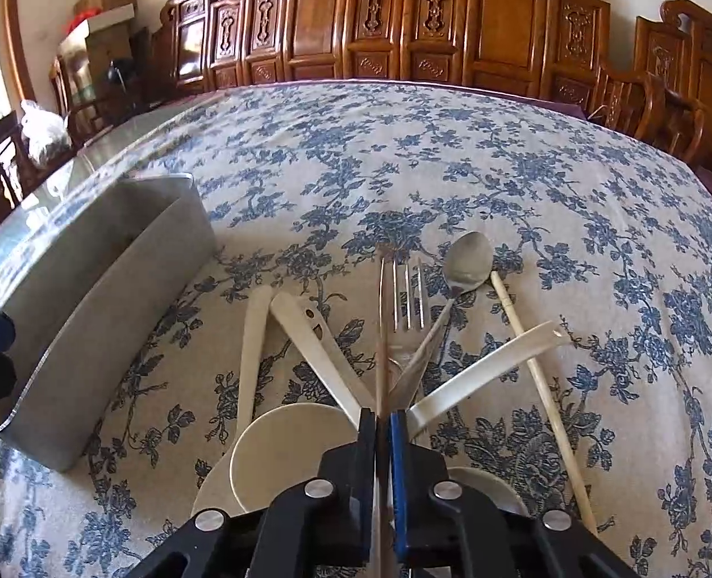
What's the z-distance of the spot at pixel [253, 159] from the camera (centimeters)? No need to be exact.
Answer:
Depth: 35 centimeters.
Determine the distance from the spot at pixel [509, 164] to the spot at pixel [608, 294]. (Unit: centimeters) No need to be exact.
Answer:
Close to 18 centimeters.
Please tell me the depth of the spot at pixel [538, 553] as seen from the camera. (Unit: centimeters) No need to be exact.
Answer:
It's about 5 centimeters away.
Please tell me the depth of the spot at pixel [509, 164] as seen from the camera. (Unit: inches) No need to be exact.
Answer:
Roughly 12 inches from the viewpoint.
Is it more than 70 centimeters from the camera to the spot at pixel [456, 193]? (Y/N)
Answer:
N
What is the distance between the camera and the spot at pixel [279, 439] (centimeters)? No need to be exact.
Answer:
Approximately 12 centimeters.
